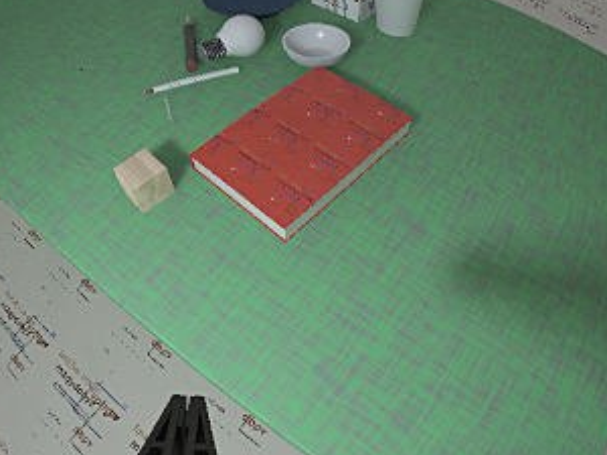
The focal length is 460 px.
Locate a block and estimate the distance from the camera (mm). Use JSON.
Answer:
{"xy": [144, 178], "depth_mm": 383}

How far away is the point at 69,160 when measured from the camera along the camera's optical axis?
45.0 centimetres

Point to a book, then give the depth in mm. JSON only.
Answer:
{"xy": [300, 150], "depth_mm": 419}

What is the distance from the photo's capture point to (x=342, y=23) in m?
0.58

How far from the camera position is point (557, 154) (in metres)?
0.45

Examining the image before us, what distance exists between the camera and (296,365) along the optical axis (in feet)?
1.08

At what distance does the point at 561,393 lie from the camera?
311 millimetres

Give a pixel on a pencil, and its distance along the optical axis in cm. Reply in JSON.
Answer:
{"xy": [193, 79], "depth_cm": 50.8}

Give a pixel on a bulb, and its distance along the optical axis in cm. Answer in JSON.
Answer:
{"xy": [233, 39], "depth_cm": 50.0}

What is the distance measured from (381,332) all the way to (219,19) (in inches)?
19.19

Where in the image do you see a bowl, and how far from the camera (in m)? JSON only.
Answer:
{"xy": [316, 45], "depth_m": 0.542}

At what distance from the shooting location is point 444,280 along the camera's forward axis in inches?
14.49

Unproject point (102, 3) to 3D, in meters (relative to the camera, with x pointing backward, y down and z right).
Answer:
(-0.662, -0.391, -0.327)

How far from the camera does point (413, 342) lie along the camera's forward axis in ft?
1.11

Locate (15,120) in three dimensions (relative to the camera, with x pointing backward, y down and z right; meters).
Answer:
(-0.498, -0.148, -0.367)

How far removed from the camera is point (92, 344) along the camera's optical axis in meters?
1.03
